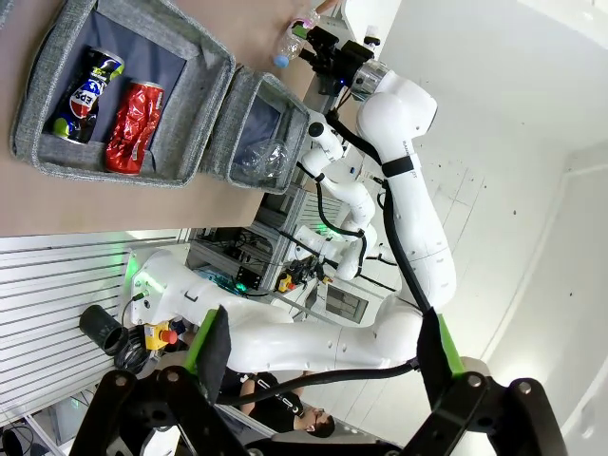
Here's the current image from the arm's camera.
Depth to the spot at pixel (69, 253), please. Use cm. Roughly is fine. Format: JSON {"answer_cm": 57}
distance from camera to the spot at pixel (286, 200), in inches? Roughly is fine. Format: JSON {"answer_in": 89}
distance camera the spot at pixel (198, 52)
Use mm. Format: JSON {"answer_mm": 471}
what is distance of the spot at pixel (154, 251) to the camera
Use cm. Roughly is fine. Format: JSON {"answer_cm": 82}
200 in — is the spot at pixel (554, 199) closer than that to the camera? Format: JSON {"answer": true}
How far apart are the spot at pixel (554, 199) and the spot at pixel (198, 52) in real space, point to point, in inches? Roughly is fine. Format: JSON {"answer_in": 140}
